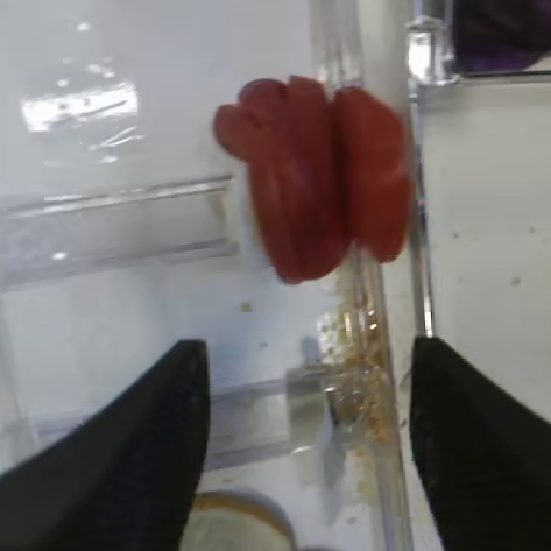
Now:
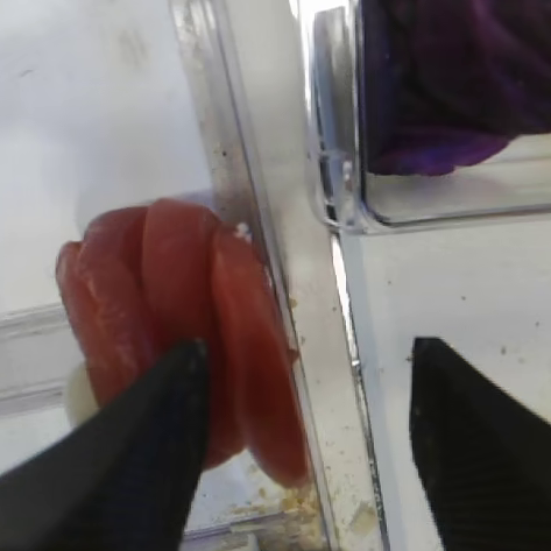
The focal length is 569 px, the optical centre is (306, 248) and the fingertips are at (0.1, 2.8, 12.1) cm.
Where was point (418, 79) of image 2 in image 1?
[481, 5]
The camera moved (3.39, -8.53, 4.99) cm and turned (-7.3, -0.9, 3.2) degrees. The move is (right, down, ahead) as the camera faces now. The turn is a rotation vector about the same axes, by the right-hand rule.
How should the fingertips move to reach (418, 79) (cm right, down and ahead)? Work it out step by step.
Match in image 1: (481, 5)
Lens distortion: small
Without the rotation = (481, 5) rotated by (7.3, 0.9, -3.2) degrees = (486, -98)
Parallax in y = -98 − 79 = -177 px
Pixels from centre = -98 − 248 = -346 px
Depth = (focal length × move down − pixels from centre × move ahead) ÷ parallax = (569 × (-8.53) − (-346) × 4.99) ÷ (-177) = (-4853.57 − (-1726.54)) ÷ (-177) = -3127.03 ÷ (-177) = 17.7 cm
Right of the camera = (x − centre x) × depth ÷ focal length = (418 − 306) × 17.7 ÷ 569 = 3.5 cm
Down from the camera = (y − centre y) × depth ÷ focal length = (79 − 248) × 17.7 ÷ 569 = -5.3 cm
Offset = (right, down, depth) − fingertips = (3.5, -5.3, 17.7) − (0.1, 2.8, 12.1) = (3.4, -8.1, 5.6) cm
Between the fingers? no
